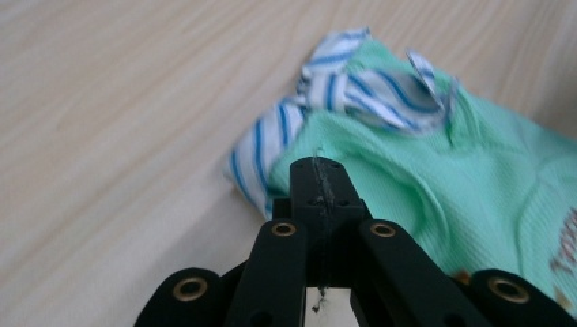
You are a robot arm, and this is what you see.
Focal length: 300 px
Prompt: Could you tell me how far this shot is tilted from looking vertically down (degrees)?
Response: Approx. 24 degrees.

